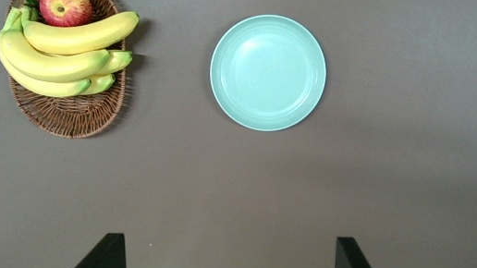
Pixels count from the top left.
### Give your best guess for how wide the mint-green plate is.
About 7.8 inches.

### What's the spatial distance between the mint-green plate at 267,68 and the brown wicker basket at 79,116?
About 14.0 inches.

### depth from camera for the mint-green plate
About 25.0 inches.

